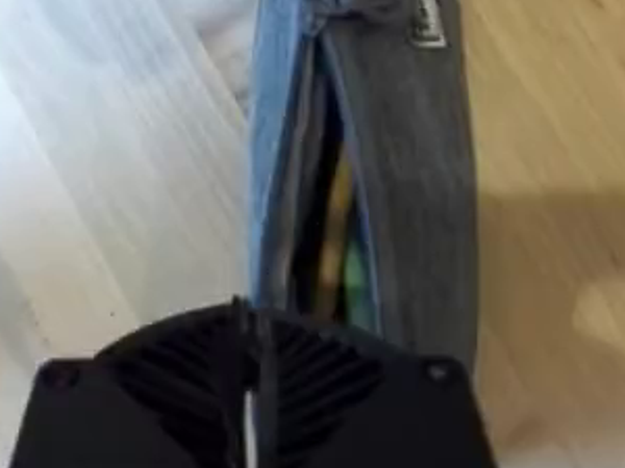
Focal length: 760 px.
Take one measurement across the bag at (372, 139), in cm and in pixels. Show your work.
Physical size ≈ 8.1 cm
Edge pixels: (248, 139), (471, 139)
Size in pixels = 471 - 248 = 223 px
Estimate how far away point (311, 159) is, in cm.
24.4
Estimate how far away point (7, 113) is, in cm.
36.8
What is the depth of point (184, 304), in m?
0.353
